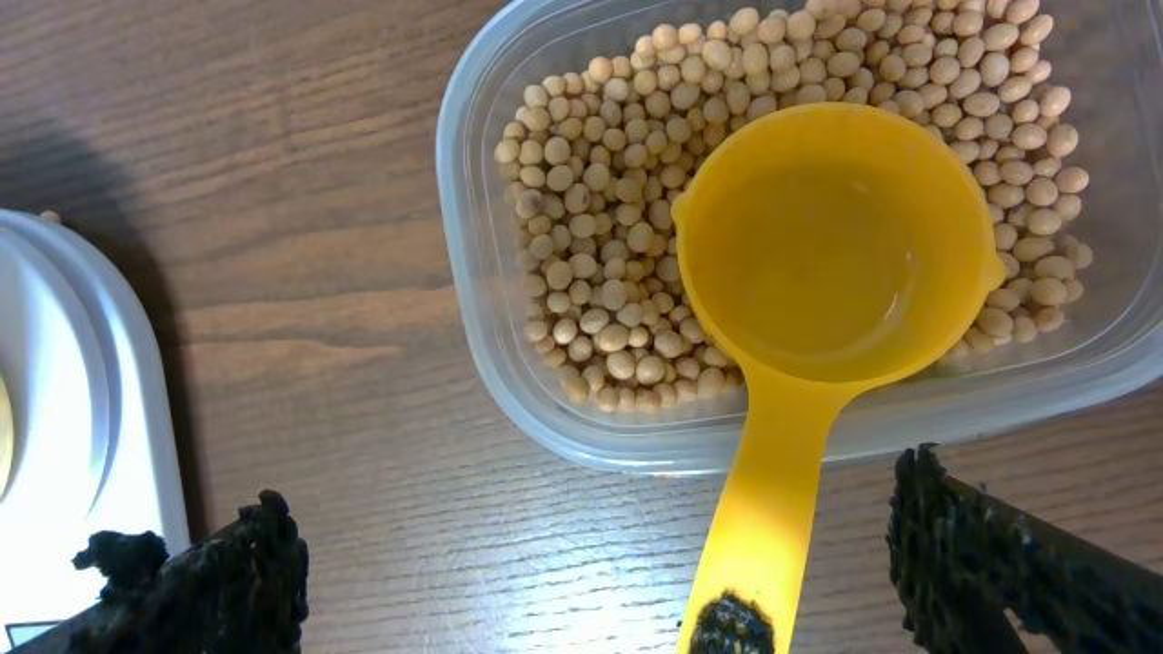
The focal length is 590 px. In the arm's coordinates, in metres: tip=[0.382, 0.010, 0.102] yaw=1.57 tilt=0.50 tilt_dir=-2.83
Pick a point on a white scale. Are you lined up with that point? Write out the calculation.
White scale: pixel (95, 482)
Where the gripper would land: (606, 482)
Offset right in the image ~ -0.190 m
Offset up in the image ~ -0.017 m
Image right, in the arm's axes = (cos(yaw), sin(yaw)) = (cos(1.57), sin(1.57)) = (0.001, 1.000)
Image up, in the arm's axes = (-sin(yaw), cos(yaw)) = (-1.000, 0.001)
Move = offset right * image right + offset up * image up = -0.190 * (0.001, 1.000) + (-0.017) * (-1.000, 0.001) = (0.017, -0.190) m
Target = tip + move = (0.382, 0.010) + (0.017, -0.190) = (0.399, -0.180) m
Length of the move = sqrt(0.017**2 + (-0.190)**2) = 0.191 m
Lined up (within 0.02 m)? 0.191 >= 0.02, so no
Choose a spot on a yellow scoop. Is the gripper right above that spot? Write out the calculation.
Yellow scoop: pixel (842, 264)
Where the gripper would land: (606, 482)
Offset right in the image ~ 0.057 m
Offset up in the image ~ 0.052 m
Image right, in the arm's axes = (cos(yaw), sin(yaw)) = (cos(1.57), sin(1.57)) = (0.001, 1.000)
Image up, in the arm's axes = (-sin(yaw), cos(yaw)) = (-1.000, 0.001)
Move = offset right * image right + offset up * image up = 0.057 * (0.001, 1.000) + 0.052 * (-1.000, 0.001) = (-0.052, 0.057) m
Target = tip + move = (0.382, 0.010) + (-0.052, 0.057) = (0.330, 0.067) m
Length of the move = sqrt((-0.052)**2 + 0.057**2) = 0.077 m
Lined up (within 0.02 m)? 0.077 >= 0.02, so no
